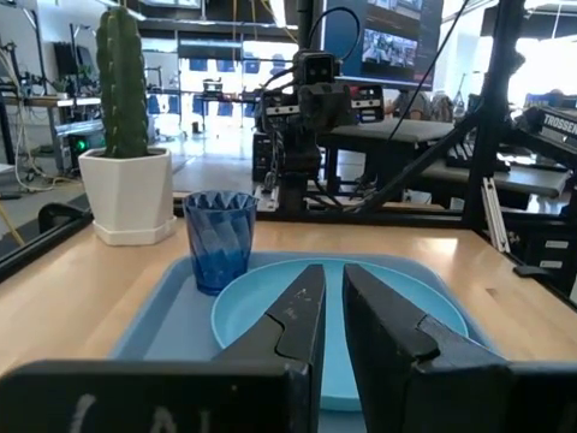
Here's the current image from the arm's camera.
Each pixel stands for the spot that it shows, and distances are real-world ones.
distance the point at (x=349, y=409) to the point at (x=303, y=194) = 523 mm
lens-to-point at (x=273, y=330) distance = 68 mm
measured distance the point at (x=547, y=128) to the point at (x=273, y=330) = 887 mm
the point at (x=303, y=194) farther than the point at (x=349, y=409) by = 488 mm
distance between the point at (x=100, y=302) and the point at (x=49, y=166) = 4946 mm
distance camera to the point at (x=547, y=128) = 758 mm
the point at (x=49, y=166) range from camera = 4620 mm
depth of the point at (x=100, y=302) = 457 mm
